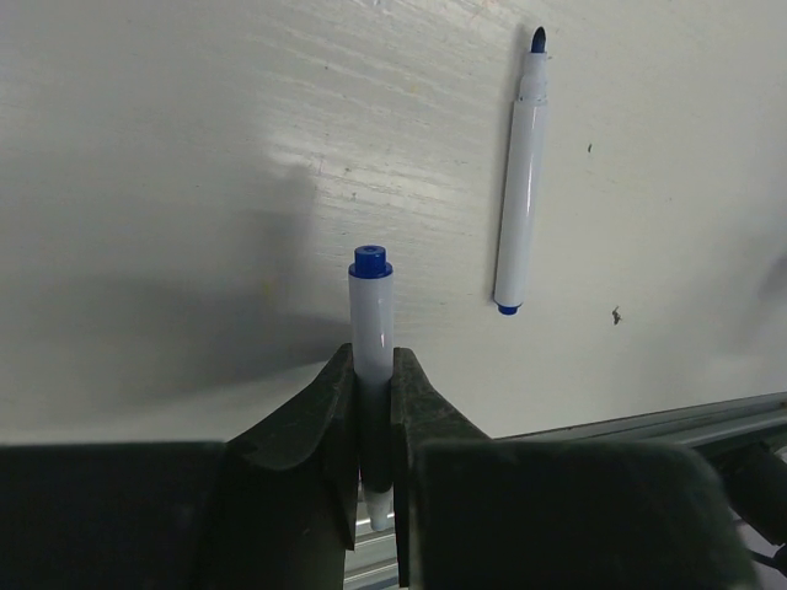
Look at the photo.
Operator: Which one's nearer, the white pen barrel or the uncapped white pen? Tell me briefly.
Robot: It's the white pen barrel.
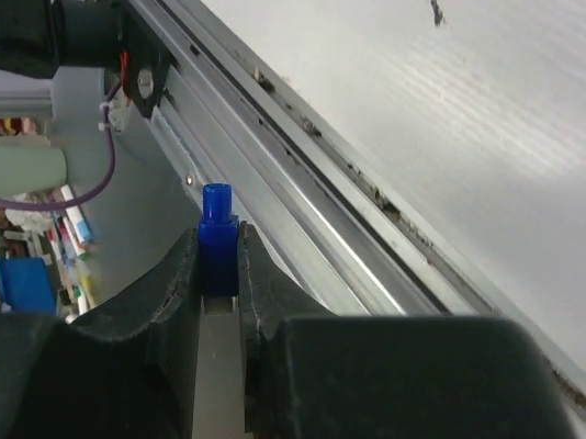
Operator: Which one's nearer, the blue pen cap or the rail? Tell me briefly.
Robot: It's the blue pen cap.
